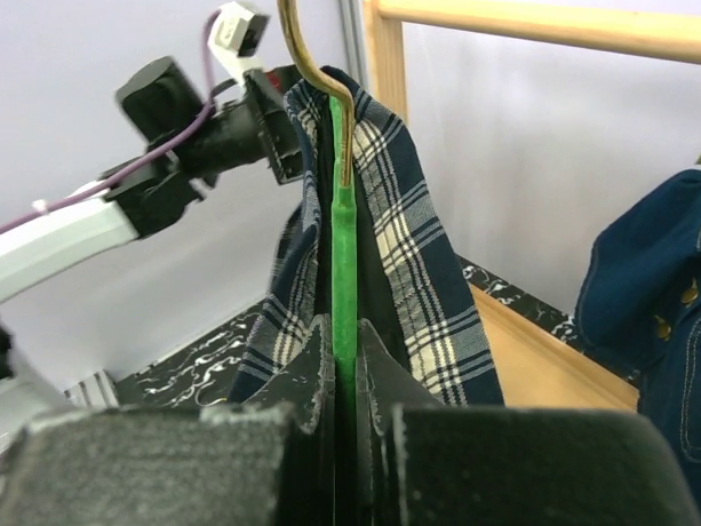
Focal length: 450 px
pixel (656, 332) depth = 48 cm
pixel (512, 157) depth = 75 cm
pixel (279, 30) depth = 82 cm
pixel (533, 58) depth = 63 cm
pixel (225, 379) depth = 85 cm
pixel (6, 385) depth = 47 cm
